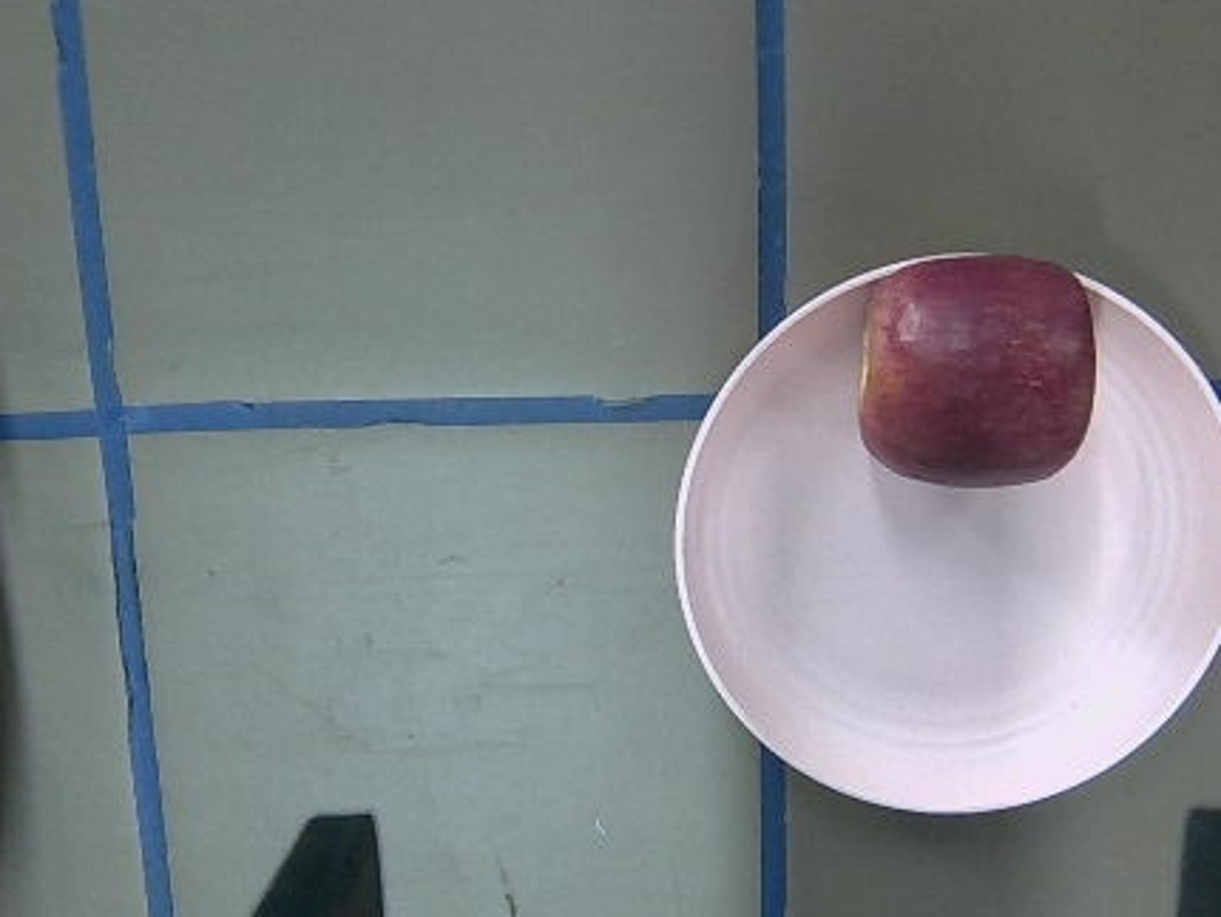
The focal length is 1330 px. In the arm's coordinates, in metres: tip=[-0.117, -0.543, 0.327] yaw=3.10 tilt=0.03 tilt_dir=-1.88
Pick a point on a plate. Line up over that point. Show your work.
Plate: at (952, 651)
Going straight down, the gripper lands at: (727, 480)
Gap right in the picture ~ 0.083 m
Gap up in the picture ~ -0.068 m
Picture right, in the arm's axes = (cos(yaw), sin(yaw)) = (cos(3.10), sin(3.10)) = (-0.999, 0.042)
Picture up, in the arm's axes = (-sin(yaw), cos(yaw)) = (-0.042, -0.999)
Move = gap right * picture right + gap up * picture up = 0.083 * (-0.999, 0.042) + (-0.068) * (-0.042, -0.999) = (-0.080, 0.071) m
Target = tip + move = (-0.117, -0.543) + (-0.080, 0.071) = (-0.197, -0.472) m
Distance to move = sqrt((-0.080)**2 + 0.071**2) = 0.107 m
Lined up before moving (within 0.02 m)? 0.107 >= 0.02, so no
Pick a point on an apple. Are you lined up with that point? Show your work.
Apple: at (978, 344)
Going straight down, the gripper lands at: (727, 480)
Gap right in the picture ~ 0.074 m
Gap up in the picture ~ 0.048 m
Picture right, in the arm's axes = (cos(yaw), sin(yaw)) = (cos(3.10), sin(3.10)) = (-0.999, 0.042)
Picture up, in the arm's axes = (-sin(yaw), cos(yaw)) = (-0.042, -0.999)
Move = gap right * picture right + gap up * picture up = 0.074 * (-0.999, 0.042) + 0.048 * (-0.042, -0.999) = (-0.076, -0.045) m
Target = tip + move = (-0.117, -0.543) + (-0.076, -0.045) = (-0.193, -0.588) m
Distance to move = sqrt((-0.076)**2 + (-0.045)**2) = 0.088 m
Lined up (within 0.02 m)? 0.088 >= 0.02, so no
